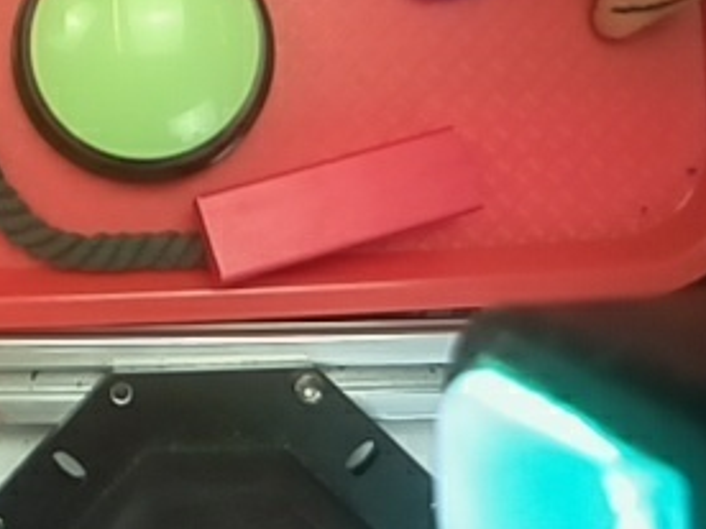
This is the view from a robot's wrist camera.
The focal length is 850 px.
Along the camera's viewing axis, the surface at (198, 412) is 27.7 centimetres out.
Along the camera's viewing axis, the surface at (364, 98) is 30.0 centimetres out.
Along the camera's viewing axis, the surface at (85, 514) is 26.0 centimetres out.
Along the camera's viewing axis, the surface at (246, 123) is 27.6 centimetres out.
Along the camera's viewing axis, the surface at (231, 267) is 27.2 centimetres out.
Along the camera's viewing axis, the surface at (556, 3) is 31.5 centimetres out.
